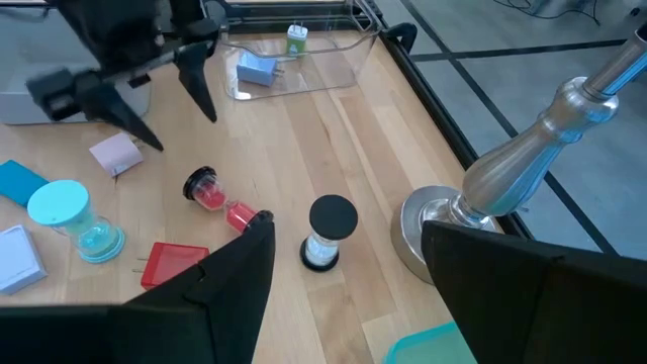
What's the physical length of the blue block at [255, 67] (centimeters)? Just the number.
6
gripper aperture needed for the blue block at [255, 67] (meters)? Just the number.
0.04
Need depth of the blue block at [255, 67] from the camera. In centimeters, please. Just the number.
51
